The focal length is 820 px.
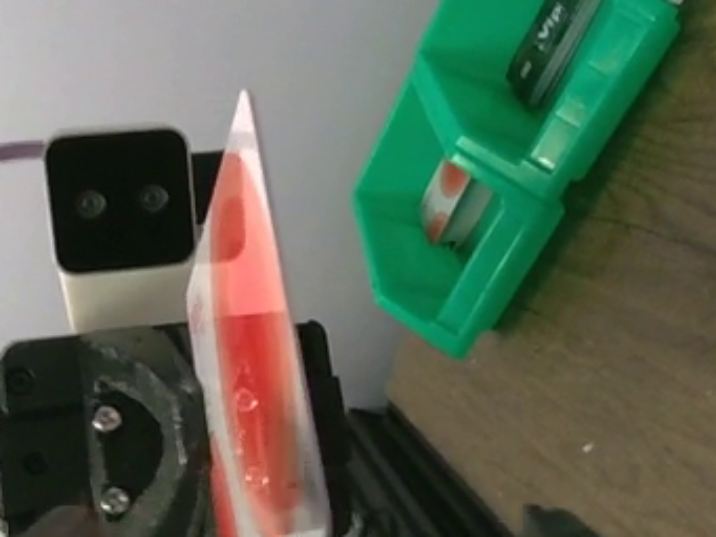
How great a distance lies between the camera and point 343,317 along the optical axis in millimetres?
750

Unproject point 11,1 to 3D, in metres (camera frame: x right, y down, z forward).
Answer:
(-0.274, -0.212, 0.626)

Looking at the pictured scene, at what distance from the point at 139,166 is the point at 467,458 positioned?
0.37 meters

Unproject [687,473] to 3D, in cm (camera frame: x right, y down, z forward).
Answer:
(14.3, 8.9, 36.7)

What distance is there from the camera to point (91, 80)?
0.66 meters

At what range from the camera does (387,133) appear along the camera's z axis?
2.031 feet

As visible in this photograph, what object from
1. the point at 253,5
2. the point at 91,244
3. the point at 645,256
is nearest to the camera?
the point at 91,244

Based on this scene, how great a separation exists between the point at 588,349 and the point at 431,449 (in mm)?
182

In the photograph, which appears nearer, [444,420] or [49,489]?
[49,489]

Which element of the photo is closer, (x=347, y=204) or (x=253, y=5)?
(x=253, y=5)

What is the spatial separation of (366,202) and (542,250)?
16.4 centimetres

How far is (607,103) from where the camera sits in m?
0.45

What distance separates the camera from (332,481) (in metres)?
0.24

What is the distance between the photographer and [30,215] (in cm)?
68.1

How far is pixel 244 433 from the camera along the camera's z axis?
113mm

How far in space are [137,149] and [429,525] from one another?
40.1cm

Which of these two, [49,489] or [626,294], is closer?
[49,489]

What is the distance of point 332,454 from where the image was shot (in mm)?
249

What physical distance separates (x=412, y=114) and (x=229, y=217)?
0.51 m

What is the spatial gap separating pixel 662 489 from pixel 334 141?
42.7cm

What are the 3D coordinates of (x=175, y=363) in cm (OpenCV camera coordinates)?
(-4.2, 2.2, 18.6)

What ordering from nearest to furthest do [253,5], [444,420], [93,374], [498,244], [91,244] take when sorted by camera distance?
[93,374], [91,244], [498,244], [444,420], [253,5]

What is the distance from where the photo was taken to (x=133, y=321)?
24.4 cm
